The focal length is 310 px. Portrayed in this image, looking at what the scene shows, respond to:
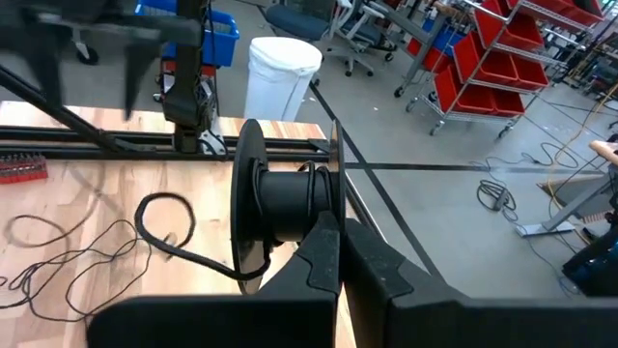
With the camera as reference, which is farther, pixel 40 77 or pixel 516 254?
pixel 516 254

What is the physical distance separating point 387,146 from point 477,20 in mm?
1348

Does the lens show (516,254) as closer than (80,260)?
No

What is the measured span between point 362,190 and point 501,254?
1.009m

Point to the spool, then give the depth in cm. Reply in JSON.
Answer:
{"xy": [281, 209], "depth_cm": 12.8}

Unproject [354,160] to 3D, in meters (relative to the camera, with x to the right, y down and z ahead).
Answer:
(0.331, -0.109, 2.338)

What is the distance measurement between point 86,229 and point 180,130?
0.255 meters

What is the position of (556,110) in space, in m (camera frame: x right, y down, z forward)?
(4.052, -1.068, 5.089)

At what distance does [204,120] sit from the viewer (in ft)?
2.167

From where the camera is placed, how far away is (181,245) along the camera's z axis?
1.784ft

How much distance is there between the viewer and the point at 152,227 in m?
0.549

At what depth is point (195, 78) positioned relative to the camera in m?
0.582

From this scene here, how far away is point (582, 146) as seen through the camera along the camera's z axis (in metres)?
4.030

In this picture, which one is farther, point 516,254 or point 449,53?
point 449,53

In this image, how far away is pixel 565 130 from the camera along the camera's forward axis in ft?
14.751

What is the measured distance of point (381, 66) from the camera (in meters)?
4.128

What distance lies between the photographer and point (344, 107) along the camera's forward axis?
2919mm

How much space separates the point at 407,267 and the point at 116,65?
2.699 meters
